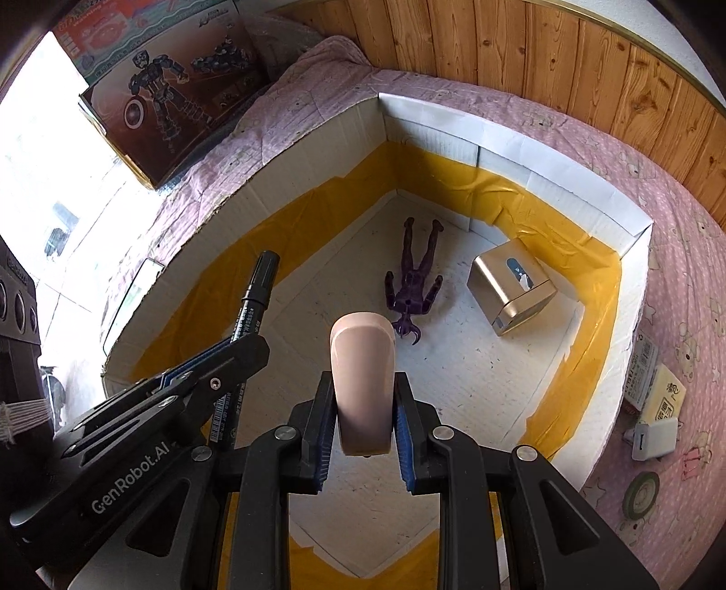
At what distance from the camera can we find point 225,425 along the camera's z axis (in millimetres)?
117

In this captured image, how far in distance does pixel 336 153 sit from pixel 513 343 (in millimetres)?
203

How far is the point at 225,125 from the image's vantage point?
1.646 feet

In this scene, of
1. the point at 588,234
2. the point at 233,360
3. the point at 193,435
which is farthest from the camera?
the point at 588,234

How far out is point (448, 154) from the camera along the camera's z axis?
0.184 meters

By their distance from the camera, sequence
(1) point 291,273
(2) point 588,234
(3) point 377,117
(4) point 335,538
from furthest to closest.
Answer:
(1) point 291,273 > (3) point 377,117 > (4) point 335,538 > (2) point 588,234

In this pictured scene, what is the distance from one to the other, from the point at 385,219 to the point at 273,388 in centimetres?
19.0

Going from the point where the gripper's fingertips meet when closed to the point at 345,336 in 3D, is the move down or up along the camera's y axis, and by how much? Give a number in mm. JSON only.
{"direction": "up", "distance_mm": 26}

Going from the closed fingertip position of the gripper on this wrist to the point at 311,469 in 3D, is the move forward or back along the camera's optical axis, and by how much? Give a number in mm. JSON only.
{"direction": "back", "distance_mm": 61}

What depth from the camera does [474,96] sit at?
353 millimetres

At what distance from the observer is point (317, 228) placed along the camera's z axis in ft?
0.741

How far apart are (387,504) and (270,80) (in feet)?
2.977

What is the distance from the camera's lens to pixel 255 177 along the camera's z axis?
0.154 m

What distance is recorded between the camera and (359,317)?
0.100m

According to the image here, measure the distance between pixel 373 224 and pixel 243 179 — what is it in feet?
0.797

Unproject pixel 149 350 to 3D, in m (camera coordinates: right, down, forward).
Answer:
(-0.154, 0.031, 0.157)

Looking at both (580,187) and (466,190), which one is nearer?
(580,187)

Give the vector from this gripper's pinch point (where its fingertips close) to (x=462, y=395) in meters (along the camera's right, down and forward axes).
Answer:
(0.073, 0.029, 0.062)

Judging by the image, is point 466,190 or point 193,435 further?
point 466,190

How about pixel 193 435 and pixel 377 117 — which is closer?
pixel 193 435

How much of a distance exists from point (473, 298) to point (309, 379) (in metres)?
0.151

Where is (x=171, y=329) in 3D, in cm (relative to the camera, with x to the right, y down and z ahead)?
(-13.7, 1.6, 16.6)

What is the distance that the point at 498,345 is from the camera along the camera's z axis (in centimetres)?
20.0

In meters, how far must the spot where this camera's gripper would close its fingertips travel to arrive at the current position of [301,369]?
0.111

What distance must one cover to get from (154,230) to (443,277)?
48.1 cm

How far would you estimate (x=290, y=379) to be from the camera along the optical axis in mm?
224

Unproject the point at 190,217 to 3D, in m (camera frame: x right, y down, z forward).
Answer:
(-0.270, -0.141, 0.361)
